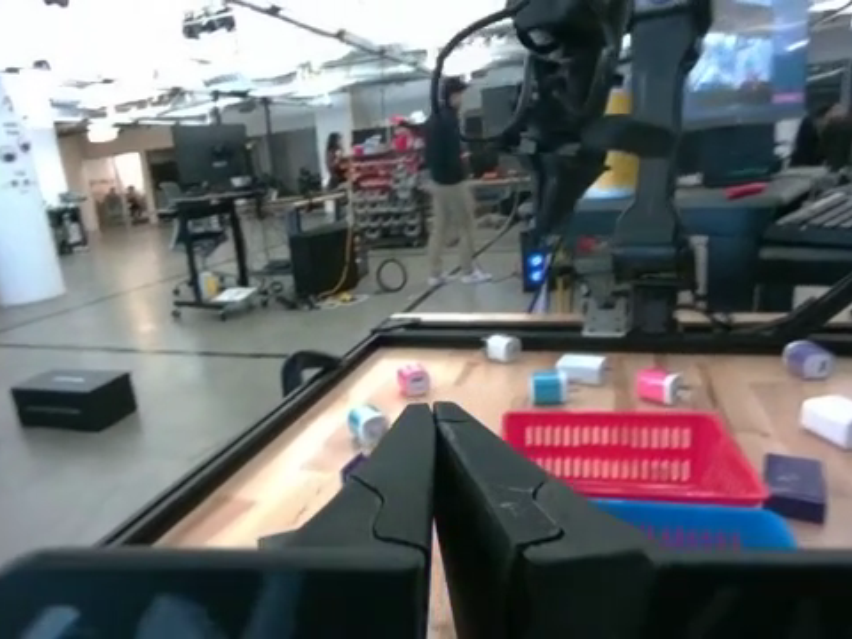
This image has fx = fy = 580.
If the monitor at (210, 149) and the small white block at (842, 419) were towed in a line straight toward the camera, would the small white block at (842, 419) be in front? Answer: Yes
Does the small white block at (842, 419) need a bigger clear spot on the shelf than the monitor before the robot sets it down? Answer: No
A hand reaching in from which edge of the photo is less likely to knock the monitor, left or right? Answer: Right
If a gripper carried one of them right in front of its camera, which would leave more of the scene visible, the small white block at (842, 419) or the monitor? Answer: The small white block
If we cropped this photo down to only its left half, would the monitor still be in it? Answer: Yes
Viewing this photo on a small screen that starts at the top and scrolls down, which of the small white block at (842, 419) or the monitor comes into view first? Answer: The monitor
